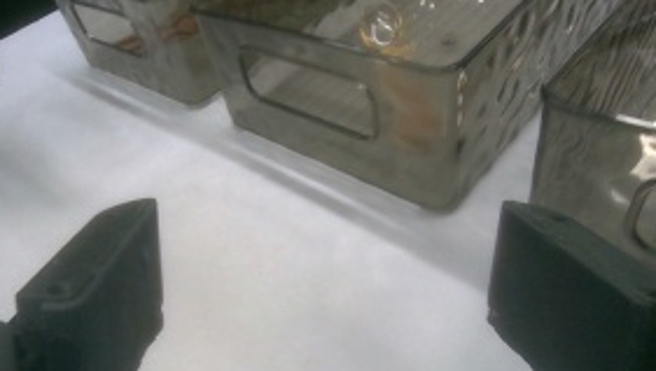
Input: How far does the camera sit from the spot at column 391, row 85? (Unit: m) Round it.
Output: 0.20 m.
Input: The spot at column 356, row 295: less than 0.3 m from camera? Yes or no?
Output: Yes.
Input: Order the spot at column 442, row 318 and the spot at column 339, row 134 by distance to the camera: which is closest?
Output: The spot at column 442, row 318.
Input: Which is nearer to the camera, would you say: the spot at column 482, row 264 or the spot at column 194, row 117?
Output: The spot at column 482, row 264.
